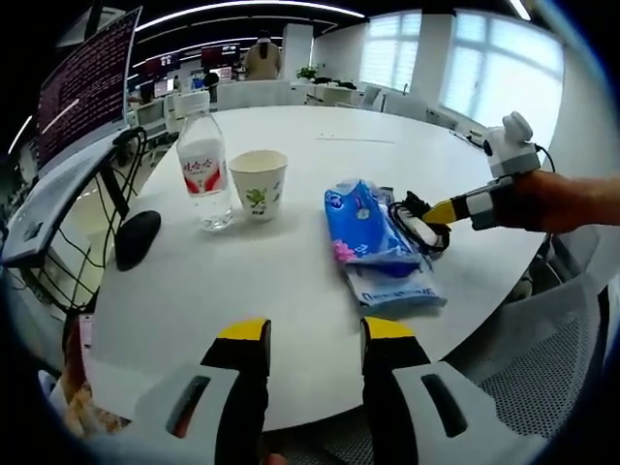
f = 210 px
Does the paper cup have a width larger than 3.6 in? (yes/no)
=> no
